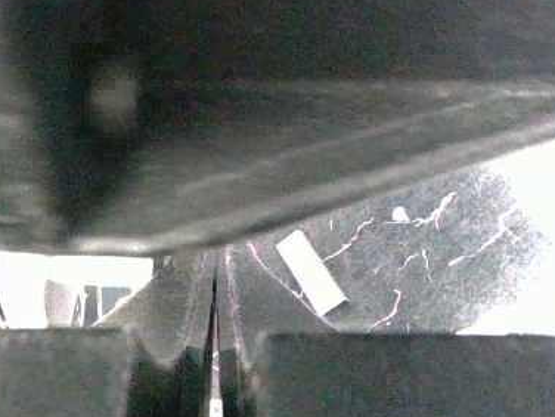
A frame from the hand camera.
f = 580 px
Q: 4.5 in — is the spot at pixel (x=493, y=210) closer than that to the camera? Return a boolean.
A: False
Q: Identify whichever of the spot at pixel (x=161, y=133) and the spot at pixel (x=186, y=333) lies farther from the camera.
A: The more distant is the spot at pixel (x=186, y=333).
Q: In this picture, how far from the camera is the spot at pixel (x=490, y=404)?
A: Its depth is about 1.3 in.
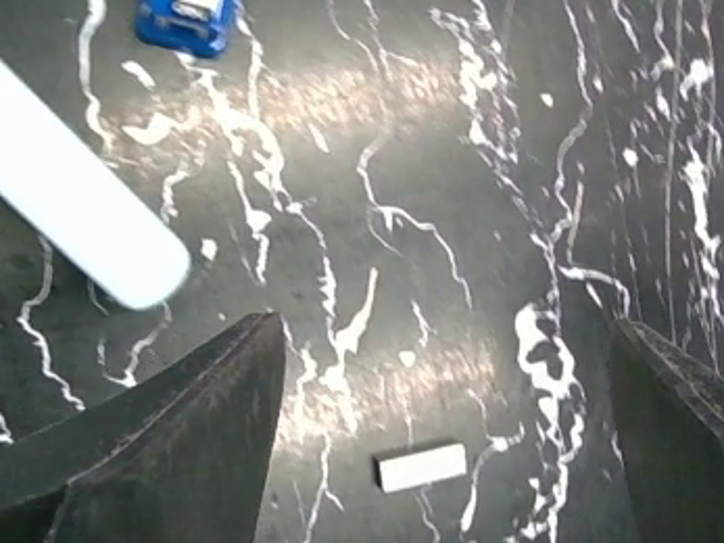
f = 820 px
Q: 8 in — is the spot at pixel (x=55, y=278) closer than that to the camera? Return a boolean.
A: False
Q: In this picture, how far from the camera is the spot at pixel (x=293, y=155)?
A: Its depth is about 12.6 in.
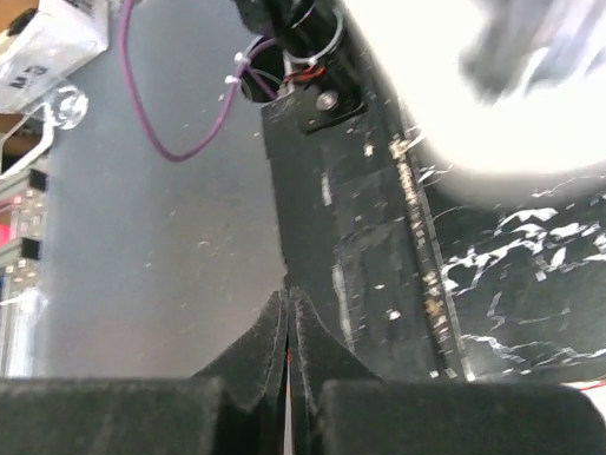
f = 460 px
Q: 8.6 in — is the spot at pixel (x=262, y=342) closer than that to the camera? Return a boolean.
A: True
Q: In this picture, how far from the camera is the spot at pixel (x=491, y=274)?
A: Its depth is about 13.1 in.
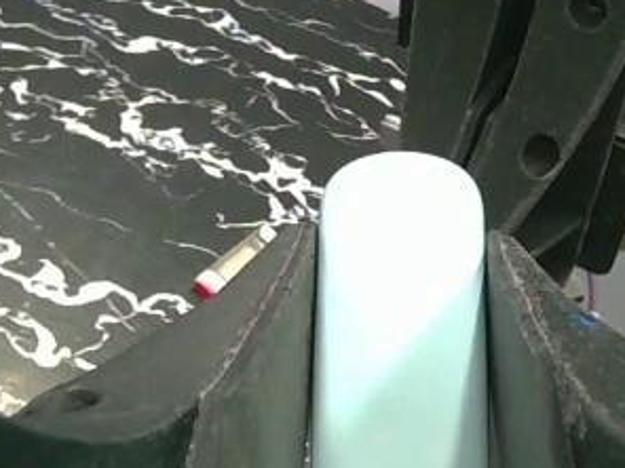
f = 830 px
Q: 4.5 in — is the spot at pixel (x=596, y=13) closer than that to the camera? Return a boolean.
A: False
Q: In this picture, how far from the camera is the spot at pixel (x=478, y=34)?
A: Its depth is about 6.8 in.
